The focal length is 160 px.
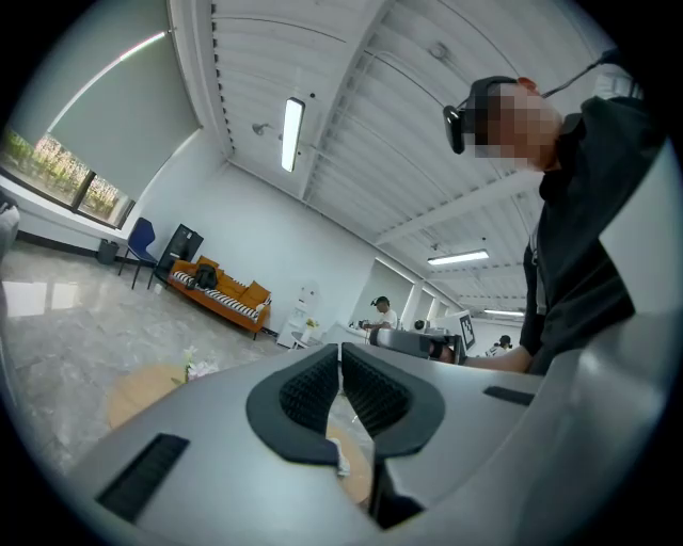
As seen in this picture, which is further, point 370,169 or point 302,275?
point 302,275

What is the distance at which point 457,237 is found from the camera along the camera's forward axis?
8.301ft

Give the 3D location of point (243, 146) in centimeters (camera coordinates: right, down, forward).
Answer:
(-195.6, -248.5, 250.1)

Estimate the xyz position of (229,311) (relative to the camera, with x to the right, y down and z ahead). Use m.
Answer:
(-1.705, 0.667, 2.161)

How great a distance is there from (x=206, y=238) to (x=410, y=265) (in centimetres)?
484.0

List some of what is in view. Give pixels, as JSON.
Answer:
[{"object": "desk", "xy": [139, 389]}]

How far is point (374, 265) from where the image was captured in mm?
4033

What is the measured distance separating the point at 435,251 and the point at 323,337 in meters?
2.92

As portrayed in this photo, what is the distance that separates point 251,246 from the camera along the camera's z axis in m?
3.02

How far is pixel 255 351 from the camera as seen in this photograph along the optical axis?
201.4 centimetres

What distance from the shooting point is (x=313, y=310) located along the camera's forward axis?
3066 mm

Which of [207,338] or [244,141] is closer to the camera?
[207,338]

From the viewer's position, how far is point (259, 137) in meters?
2.17

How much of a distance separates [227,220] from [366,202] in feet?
9.30

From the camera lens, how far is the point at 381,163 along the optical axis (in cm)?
195.4

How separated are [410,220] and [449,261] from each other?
109.1 cm

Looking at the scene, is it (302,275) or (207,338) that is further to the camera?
(302,275)

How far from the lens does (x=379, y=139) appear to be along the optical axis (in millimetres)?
1611
